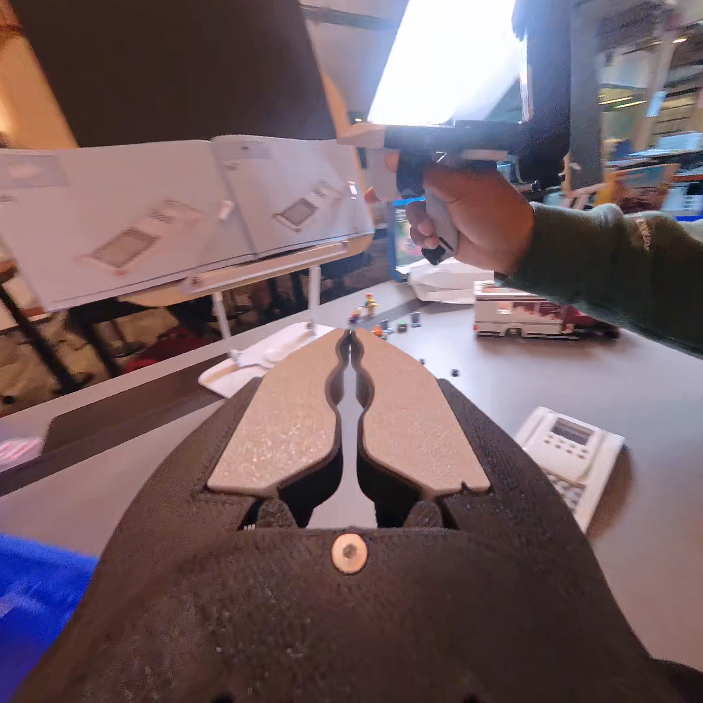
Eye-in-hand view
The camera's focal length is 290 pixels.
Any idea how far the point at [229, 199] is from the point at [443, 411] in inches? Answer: About 13 inches.
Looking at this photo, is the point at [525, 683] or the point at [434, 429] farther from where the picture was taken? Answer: The point at [434, 429].
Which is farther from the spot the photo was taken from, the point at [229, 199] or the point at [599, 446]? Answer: The point at [229, 199].
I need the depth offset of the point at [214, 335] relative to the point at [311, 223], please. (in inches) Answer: About 74 inches.
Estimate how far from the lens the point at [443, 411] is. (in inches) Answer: About 3 inches.
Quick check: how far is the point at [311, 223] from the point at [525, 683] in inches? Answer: About 16 inches.
